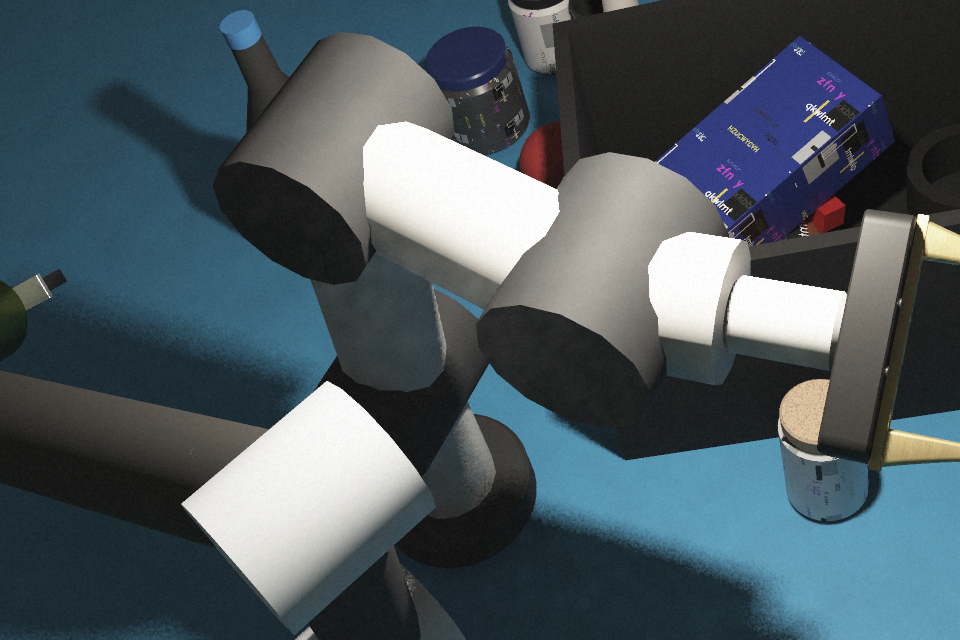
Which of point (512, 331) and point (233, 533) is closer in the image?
point (233, 533)

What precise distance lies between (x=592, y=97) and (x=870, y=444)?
588mm

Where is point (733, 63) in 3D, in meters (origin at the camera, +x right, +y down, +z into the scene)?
(0.218, -0.221, 1.131)

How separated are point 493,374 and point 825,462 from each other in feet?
1.112

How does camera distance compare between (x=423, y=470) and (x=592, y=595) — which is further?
(x=592, y=595)

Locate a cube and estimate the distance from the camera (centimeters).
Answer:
(828, 214), 106.4 centimeters

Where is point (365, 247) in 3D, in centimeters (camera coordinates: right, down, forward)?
(-6.4, -4.0, 73.4)

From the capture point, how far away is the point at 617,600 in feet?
3.306

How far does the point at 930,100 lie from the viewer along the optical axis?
3.826 ft

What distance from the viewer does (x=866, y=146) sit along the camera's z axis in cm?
104.9

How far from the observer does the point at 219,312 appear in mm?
1312

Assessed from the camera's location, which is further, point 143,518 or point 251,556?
point 143,518

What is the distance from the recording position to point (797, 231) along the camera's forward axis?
107.4cm

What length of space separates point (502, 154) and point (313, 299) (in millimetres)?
247

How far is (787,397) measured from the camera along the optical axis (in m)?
0.952

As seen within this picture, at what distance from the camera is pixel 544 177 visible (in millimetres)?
1241

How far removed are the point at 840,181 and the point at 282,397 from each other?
0.533m

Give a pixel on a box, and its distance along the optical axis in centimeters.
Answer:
(783, 143), 103.2 centimeters

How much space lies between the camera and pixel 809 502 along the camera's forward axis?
0.986 meters
